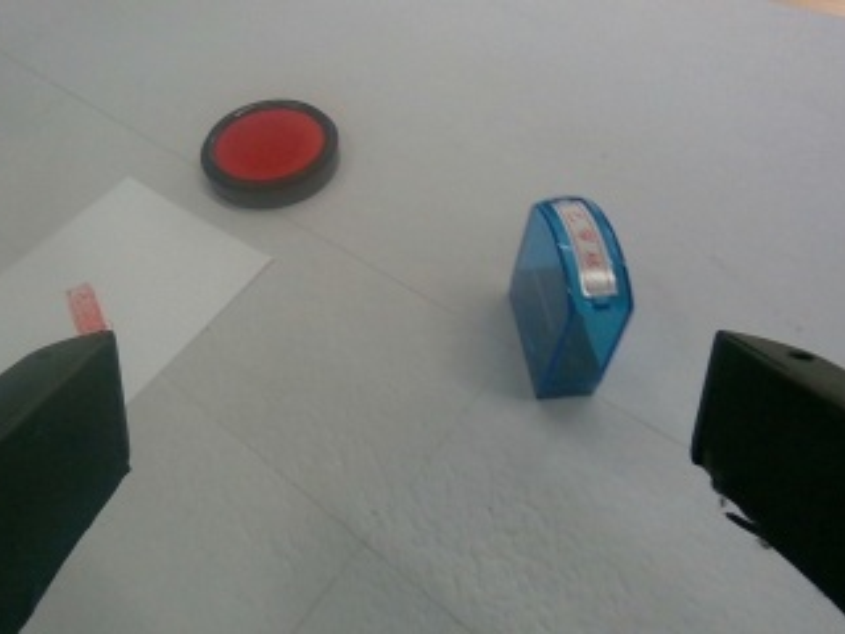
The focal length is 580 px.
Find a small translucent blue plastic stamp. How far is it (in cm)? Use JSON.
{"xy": [571, 291], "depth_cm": 17.0}
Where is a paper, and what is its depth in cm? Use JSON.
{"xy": [135, 257], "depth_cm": 26.6}
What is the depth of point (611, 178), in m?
0.27
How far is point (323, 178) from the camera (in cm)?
27.7
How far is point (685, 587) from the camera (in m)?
0.17
